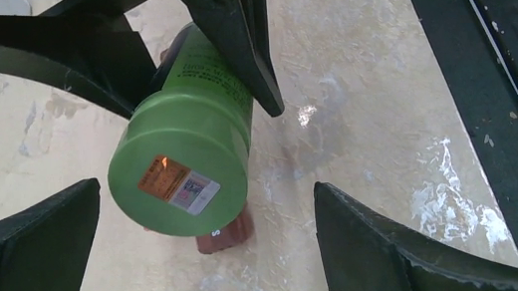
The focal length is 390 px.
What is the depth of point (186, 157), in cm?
12.9
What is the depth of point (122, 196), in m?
0.140
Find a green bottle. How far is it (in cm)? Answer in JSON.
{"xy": [177, 171], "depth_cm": 13.2}
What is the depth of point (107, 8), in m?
0.181
